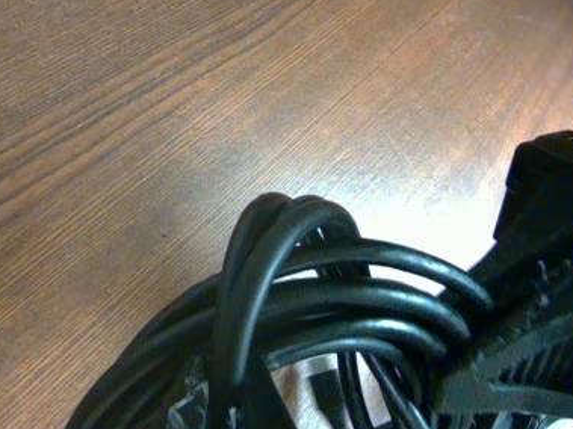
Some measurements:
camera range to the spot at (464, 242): 44.9 cm
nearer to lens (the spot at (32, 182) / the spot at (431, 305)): The spot at (431, 305)
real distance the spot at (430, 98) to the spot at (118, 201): 30.9 cm
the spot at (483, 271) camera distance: 14.2 cm
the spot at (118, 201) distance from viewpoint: 27.6 cm
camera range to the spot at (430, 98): 46.1 cm
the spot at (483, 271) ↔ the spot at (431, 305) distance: 3.0 cm
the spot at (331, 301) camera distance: 10.8 cm
